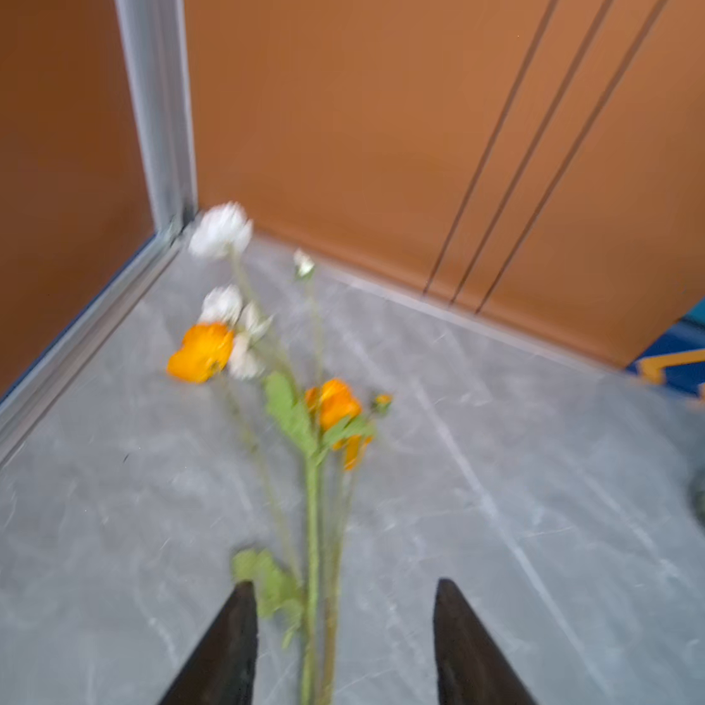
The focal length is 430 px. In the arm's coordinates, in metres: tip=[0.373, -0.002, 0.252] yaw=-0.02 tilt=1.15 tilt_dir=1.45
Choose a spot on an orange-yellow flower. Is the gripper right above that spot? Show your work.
Orange-yellow flower: at (204, 355)
Spot straight below the gripper: (270, 684)
Error right in the image ≈ -0.085 m
Error up in the image ≈ 0.221 m
Image right, in the arm's axes = (cos(yaw), sin(yaw)) = (cos(-0.02), sin(-0.02)) = (1.000, -0.020)
Image up, in the arm's axes = (-sin(yaw), cos(yaw)) = (0.020, 1.000)
Move = error right · image right + error up · image up = -0.085 · (1.000, -0.020) + 0.221 · (0.020, 1.000) = (-0.081, 0.223) m
New position = tip + move = (0.373, -0.002) + (-0.081, 0.223) = (0.292, 0.221) m
Distance to move = √((-0.081)² + 0.223²) = 0.237 m
Lined up (within 0.02 m)? 0.237 ≥ 0.02, so no
